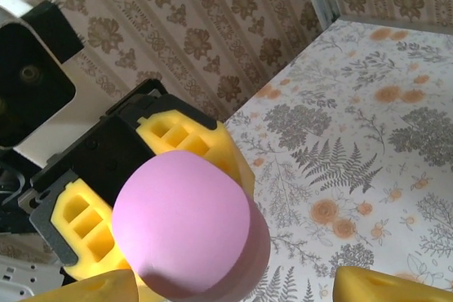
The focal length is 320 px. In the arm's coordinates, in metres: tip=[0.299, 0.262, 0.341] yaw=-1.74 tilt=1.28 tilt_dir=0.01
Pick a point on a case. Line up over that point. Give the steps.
Case: at (184, 227)
Where the gripper would land: (235, 282)
Error right in the image ~ -0.006 m
Error up in the image ~ 0.010 m
Image right, in the arm's axes = (cos(yaw), sin(yaw)) = (cos(-1.74), sin(-1.74)) = (-0.168, -0.986)
Image up, in the arm's axes = (-sin(yaw), cos(yaw)) = (0.986, -0.168)
Move = error right * image right + error up * image up = -0.006 * (-0.168, -0.986) + 0.010 * (0.986, -0.168) = (0.011, 0.004) m
Target = tip + move = (0.299, 0.262) + (0.011, 0.004) = (0.310, 0.266) m
Length of the move = sqrt(0.011**2 + 0.004**2) = 0.012 m
Lined up already (within 0.02 m)? 0.012 < 0.02, so yes
